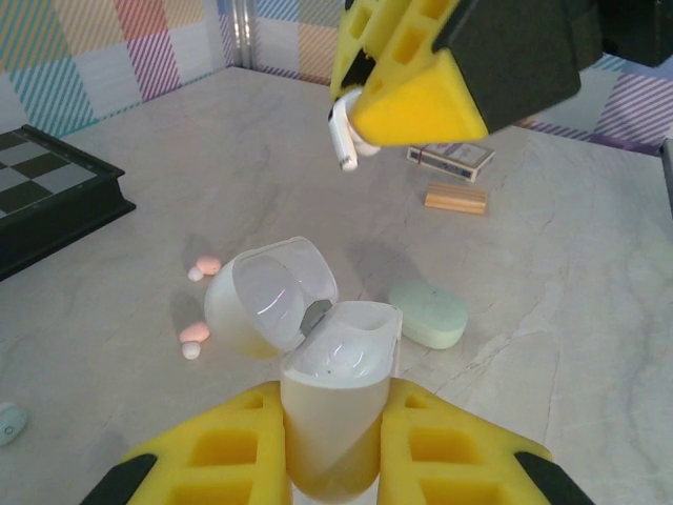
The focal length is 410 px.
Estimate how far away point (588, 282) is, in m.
0.352
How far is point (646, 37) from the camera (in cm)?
11.8
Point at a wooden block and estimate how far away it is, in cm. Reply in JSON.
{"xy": [454, 196], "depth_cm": 42.6}
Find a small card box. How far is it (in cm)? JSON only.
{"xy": [451, 158], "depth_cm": 48.2}
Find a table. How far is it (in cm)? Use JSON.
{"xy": [568, 317], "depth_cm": 32.2}
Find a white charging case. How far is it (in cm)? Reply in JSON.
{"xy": [334, 363], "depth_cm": 7.9}
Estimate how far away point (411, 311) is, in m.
0.291
